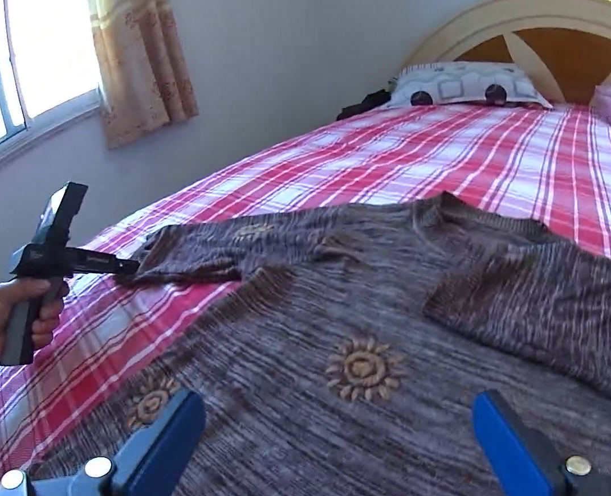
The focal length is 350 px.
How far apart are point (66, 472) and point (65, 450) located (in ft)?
0.076

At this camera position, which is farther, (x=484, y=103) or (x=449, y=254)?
(x=484, y=103)

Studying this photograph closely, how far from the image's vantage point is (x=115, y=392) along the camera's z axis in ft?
0.820

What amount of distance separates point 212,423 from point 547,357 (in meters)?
0.233

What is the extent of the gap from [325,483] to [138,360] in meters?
0.211

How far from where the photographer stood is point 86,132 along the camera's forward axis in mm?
1192

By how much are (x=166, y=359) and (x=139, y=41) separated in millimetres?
1332

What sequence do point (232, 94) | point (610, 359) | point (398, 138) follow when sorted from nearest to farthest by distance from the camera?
point (610, 359), point (398, 138), point (232, 94)

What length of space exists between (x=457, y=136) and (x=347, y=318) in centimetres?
63.8

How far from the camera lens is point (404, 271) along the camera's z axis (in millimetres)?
310

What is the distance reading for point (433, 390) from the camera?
7.74 inches

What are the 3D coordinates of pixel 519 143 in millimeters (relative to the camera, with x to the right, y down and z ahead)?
(445, -241, 622)

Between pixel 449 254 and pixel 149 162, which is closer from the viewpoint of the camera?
pixel 449 254

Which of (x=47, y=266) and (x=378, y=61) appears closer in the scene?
(x=47, y=266)

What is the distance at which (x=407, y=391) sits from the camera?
20.1 cm

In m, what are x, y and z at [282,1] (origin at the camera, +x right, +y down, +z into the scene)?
(-0.166, -1.441, 1.659)

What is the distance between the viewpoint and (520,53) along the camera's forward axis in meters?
1.168

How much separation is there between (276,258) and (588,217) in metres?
0.396

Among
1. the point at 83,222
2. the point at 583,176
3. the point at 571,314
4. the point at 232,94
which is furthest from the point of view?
the point at 232,94

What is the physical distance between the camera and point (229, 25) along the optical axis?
1.489m

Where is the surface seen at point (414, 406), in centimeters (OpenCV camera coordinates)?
(6.6, 9.6, 19.0)

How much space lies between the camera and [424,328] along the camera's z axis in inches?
9.65

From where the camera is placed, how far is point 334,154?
71.5 centimetres
